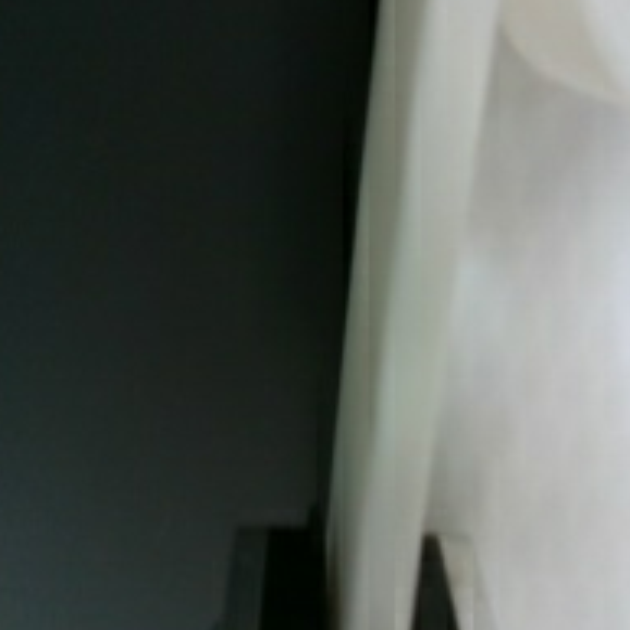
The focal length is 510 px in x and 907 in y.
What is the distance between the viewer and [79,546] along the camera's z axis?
12.4 centimetres

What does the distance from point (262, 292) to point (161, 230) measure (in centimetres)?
2.3

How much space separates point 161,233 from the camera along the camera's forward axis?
0.363 ft

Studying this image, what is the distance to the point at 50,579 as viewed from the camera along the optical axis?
0.413 feet

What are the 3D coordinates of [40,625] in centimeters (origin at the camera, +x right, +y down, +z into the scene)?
(-6.7, 4.2, 12.8)

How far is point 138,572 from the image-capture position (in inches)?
4.87

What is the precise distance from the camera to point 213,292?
0.112 m

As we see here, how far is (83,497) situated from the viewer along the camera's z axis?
4.80 inches

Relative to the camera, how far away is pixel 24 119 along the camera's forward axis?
0.110 meters

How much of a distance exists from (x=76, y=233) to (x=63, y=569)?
0.047 meters

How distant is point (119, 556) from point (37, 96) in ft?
0.200

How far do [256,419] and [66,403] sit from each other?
43 millimetres

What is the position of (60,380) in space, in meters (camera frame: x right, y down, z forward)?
(-0.058, 0.008, 0.118)

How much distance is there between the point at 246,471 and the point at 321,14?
0.192 feet

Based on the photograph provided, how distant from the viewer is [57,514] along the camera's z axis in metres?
0.123

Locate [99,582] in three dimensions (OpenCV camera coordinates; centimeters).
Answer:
(-5.1, 3.6, 12.5)

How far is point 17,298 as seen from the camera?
0.116m

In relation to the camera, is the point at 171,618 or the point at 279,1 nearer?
the point at 279,1
